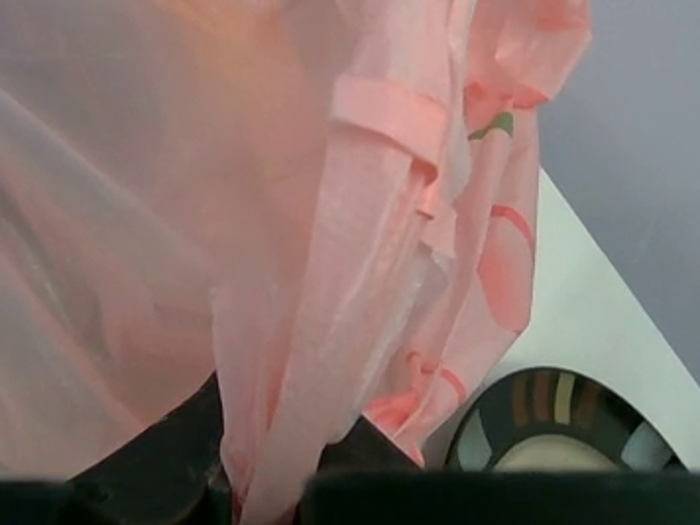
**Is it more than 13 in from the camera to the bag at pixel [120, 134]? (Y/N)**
N

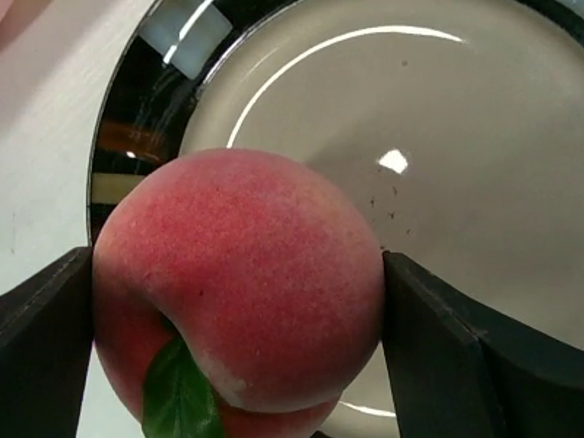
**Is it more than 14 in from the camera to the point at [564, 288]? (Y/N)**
N

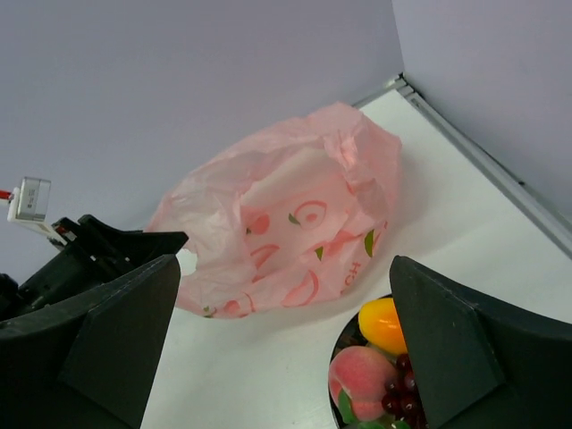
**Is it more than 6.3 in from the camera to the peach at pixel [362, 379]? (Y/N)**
Y

